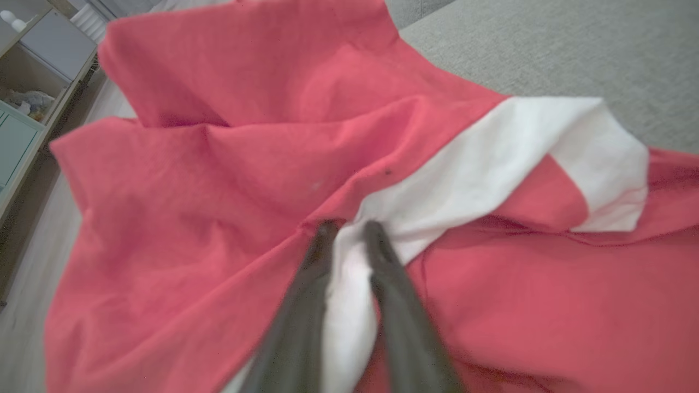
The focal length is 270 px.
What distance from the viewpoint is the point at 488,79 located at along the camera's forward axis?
0.477ft

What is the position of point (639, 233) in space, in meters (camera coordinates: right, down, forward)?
(0.095, 0.008, 0.083)

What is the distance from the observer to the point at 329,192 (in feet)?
0.30

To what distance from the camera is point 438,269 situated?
8.6 centimetres

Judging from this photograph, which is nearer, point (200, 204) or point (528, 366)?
point (528, 366)

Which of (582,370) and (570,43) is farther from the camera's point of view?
(570,43)

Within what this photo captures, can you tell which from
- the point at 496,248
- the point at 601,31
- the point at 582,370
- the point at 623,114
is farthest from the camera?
the point at 601,31

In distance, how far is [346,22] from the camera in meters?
0.10

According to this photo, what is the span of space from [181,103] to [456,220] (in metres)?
0.10

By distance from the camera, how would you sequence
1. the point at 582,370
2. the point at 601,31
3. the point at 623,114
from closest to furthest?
the point at 582,370, the point at 623,114, the point at 601,31

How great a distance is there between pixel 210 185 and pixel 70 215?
159.7 centimetres

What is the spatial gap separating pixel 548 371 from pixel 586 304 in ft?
0.07

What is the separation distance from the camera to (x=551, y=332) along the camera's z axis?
69 mm

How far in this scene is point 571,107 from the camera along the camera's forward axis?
0.07 meters

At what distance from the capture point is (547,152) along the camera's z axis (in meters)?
0.08

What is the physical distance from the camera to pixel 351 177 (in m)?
0.09

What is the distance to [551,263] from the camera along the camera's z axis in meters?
0.08

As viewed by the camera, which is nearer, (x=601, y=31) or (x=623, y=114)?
(x=623, y=114)

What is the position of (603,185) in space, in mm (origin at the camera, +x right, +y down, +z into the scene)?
(75, -7, 76)

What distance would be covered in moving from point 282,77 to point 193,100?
0.03 metres

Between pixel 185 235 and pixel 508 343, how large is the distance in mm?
108

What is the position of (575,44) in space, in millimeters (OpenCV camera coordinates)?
(120, -87, 135)

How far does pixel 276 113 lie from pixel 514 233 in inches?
3.72
